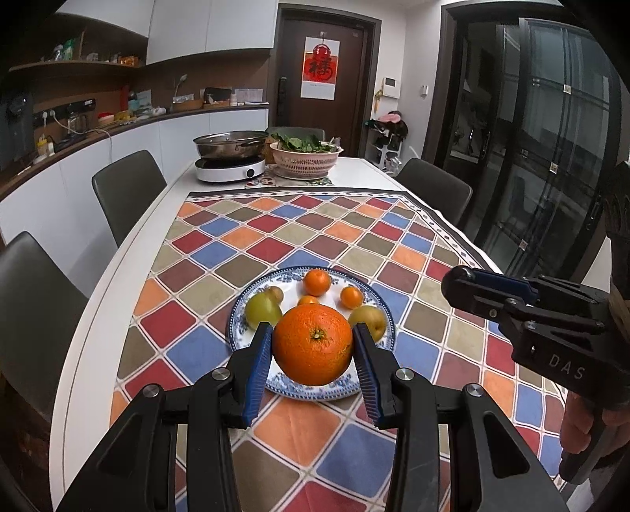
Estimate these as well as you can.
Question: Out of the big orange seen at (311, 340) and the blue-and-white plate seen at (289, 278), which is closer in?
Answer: The big orange.

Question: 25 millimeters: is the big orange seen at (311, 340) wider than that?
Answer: Yes

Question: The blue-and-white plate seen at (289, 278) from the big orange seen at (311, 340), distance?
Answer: It's about 10.9 inches.

